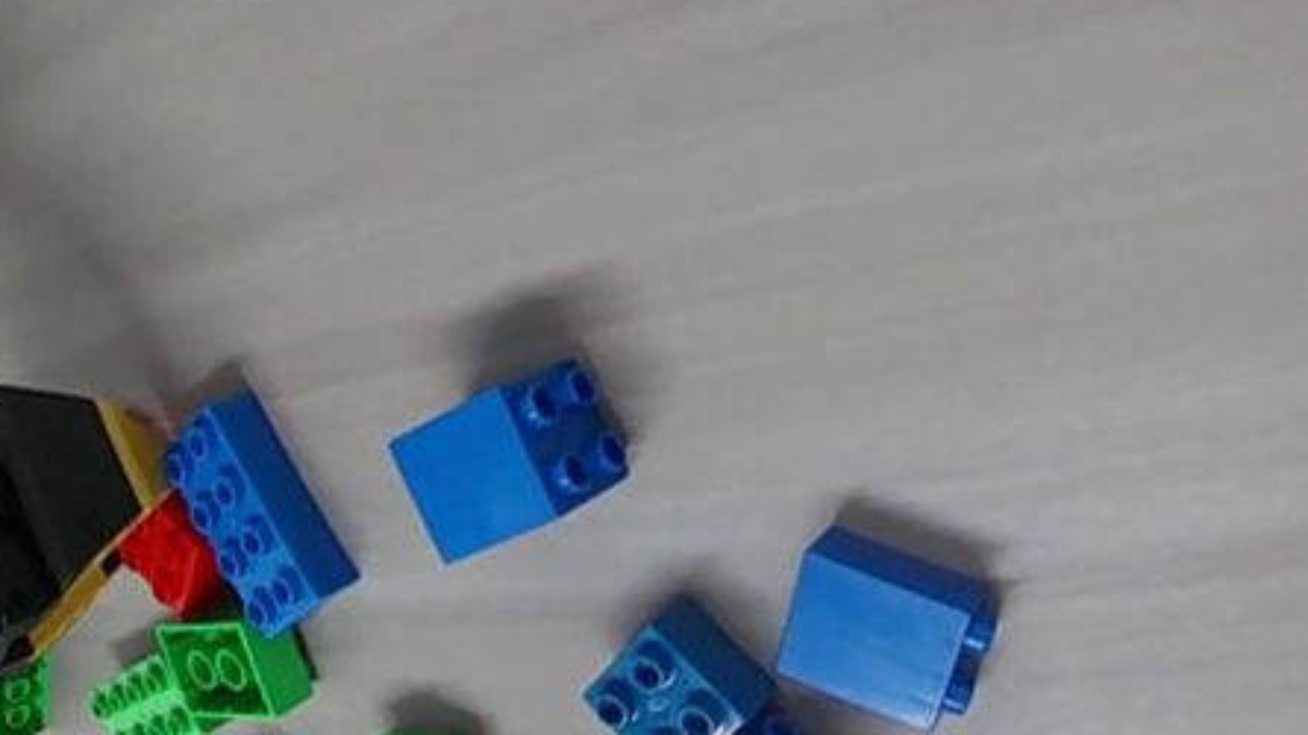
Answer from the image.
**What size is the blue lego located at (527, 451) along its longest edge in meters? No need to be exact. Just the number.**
0.05

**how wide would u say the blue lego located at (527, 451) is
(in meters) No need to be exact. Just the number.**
0.03

